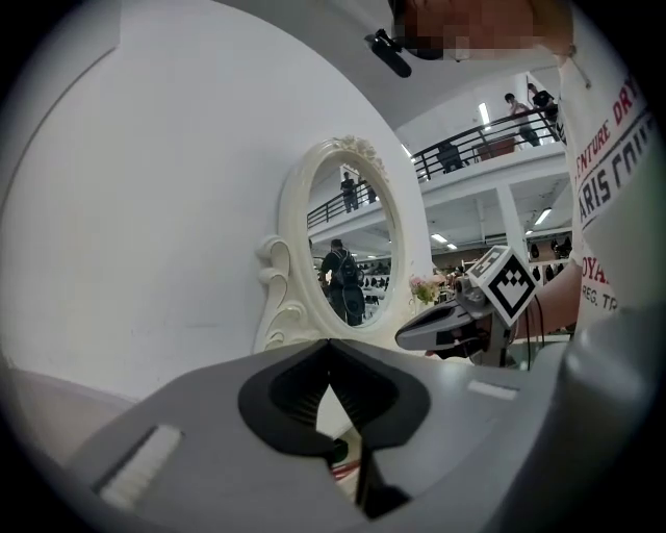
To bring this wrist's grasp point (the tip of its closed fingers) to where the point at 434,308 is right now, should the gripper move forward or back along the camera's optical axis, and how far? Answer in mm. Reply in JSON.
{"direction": "forward", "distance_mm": 113}

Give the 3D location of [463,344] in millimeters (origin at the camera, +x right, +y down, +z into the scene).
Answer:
(179, 108, 160)

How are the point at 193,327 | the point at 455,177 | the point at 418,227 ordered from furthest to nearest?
the point at 455,177
the point at 418,227
the point at 193,327

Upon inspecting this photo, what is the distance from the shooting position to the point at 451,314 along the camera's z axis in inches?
7.03

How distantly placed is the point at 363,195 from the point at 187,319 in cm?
63.8

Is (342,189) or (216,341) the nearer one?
(216,341)

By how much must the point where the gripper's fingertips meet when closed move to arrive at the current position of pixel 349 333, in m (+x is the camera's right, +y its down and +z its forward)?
(0.039, 0.123, 0.266)

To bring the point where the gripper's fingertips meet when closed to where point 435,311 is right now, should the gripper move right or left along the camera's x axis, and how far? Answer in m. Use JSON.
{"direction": "right", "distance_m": 0.157}

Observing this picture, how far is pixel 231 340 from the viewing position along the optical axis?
0.832 feet

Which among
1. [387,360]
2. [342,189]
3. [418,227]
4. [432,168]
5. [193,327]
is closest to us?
[387,360]

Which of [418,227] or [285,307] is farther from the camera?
[418,227]

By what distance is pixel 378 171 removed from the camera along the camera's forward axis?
1.814 ft

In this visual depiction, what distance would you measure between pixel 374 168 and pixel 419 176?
3.350 m

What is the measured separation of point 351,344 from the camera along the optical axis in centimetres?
9.7

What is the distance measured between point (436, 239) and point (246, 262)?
579.2cm

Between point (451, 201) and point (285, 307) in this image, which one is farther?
point (451, 201)

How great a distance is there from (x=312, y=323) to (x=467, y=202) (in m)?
3.668

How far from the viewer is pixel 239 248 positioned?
286 mm

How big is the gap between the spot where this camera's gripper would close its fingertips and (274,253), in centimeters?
22.1

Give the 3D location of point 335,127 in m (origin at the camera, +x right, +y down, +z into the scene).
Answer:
(0.020, -0.518, 0.485)

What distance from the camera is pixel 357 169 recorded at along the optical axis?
0.540m

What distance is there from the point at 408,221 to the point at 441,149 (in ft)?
11.797

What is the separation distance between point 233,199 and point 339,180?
0.336 meters

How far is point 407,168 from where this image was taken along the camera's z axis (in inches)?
36.85

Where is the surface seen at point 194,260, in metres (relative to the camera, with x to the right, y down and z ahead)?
(-0.245, -0.006, 0.231)

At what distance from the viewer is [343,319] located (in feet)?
1.387

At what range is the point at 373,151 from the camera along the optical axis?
1.675 feet
